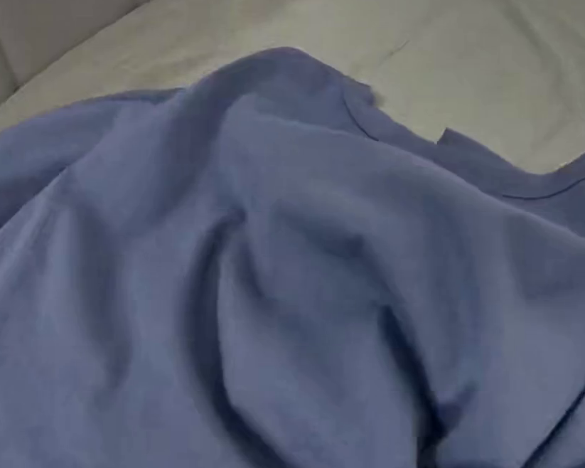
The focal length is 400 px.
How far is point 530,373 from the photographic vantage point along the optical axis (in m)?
0.099

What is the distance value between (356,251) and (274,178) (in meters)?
0.048

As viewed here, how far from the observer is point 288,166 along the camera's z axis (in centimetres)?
16.1

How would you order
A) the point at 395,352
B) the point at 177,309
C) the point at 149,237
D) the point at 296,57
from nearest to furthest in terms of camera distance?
the point at 395,352 < the point at 177,309 < the point at 149,237 < the point at 296,57

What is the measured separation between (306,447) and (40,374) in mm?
114

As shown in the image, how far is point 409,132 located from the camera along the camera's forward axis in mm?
199

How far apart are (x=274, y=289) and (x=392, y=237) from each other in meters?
0.044

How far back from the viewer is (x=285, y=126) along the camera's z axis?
6.91 inches

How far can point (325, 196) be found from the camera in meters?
0.144

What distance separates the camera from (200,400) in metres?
0.124

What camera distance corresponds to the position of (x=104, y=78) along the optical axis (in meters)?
0.299

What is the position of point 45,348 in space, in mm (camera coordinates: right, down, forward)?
(-103, 38, 145)

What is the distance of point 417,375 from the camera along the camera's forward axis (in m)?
0.111

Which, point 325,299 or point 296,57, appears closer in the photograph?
point 325,299

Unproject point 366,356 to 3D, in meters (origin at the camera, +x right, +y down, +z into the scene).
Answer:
(0.022, 0.036, 0.115)

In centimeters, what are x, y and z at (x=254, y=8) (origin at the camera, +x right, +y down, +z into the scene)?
(-4.5, -21.1, 35.1)

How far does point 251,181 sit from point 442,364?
10.3 centimetres

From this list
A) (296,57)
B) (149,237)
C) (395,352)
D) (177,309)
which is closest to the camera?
(395,352)

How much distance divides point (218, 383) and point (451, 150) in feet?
0.487

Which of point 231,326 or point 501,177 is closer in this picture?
point 231,326

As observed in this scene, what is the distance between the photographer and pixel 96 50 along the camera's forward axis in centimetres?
35.3

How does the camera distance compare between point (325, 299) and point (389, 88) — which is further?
point (389, 88)

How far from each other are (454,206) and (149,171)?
0.131 m
